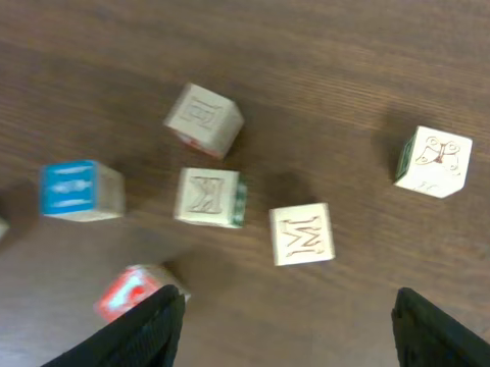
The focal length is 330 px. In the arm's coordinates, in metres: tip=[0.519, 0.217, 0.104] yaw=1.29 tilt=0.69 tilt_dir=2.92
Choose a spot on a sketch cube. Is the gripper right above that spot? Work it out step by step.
Sketch cube: pixel (205, 120)
Spot straight below the gripper: (294, 287)
Gap right in the image: about -0.052 m
Gap up in the image: about 0.095 m
Image right, in the arm's axes = (cos(yaw), sin(yaw)) = (cos(1.29), sin(1.29)) = (0.277, 0.961)
Image up, in the arm's axes = (-sin(yaw), cos(yaw)) = (-0.961, 0.277)
Move = gap right * image right + gap up * image up = -0.052 * (0.277, 0.961) + 0.095 * (-0.961, 0.277) = (-0.106, -0.024) m
Goal = tip + move = (0.519, 0.217) + (-0.106, -0.024) = (0.413, 0.193) m
Length of the move = sqrt((-0.106)^2 + (-0.024)^2) = 0.109 m
Lined up (within 0.02 m)? 0.109 >= 0.02, so no
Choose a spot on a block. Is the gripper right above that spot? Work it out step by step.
Block: pixel (301, 230)
Spot straight below the gripper: (294, 287)
Gap right in the image: about 0.005 m
Gap up in the image: about 0.031 m
Image right, in the arm's axes = (cos(yaw), sin(yaw)) = (cos(1.29), sin(1.29)) = (0.277, 0.961)
Image up, in the arm's axes = (-sin(yaw), cos(yaw)) = (-0.961, 0.277)
Move = gap right * image right + gap up * image up = 0.005 * (0.277, 0.961) + 0.031 * (-0.961, 0.277) = (-0.028, 0.013) m
Goal = tip + move = (0.519, 0.217) + (-0.028, 0.013) = (0.491, 0.230) m
Length of the move = sqrt((-0.028)^2 + 0.013^2) = 0.031 m
Lined up (within 0.02 m)? 0.031 >= 0.02, so no
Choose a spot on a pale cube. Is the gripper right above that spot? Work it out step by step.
Pale cube: pixel (212, 190)
Spot straight below the gripper: (294, 287)
Gap right in the image: about -0.046 m
Gap up in the image: about 0.053 m
Image right, in the arm's axes = (cos(yaw), sin(yaw)) = (cos(1.29), sin(1.29)) = (0.277, 0.961)
Image up, in the arm's axes = (-sin(yaw), cos(yaw)) = (-0.961, 0.277)
Move = gap right * image right + gap up * image up = -0.046 * (0.277, 0.961) + 0.053 * (-0.961, 0.277) = (-0.064, -0.030) m
Goal = tip + move = (0.519, 0.217) + (-0.064, -0.030) = (0.455, 0.187) m
Length of the move = sqrt((-0.064)^2 + (-0.030)^2) = 0.071 m
Lined up (within 0.02 m)? 0.071 >= 0.02, so no
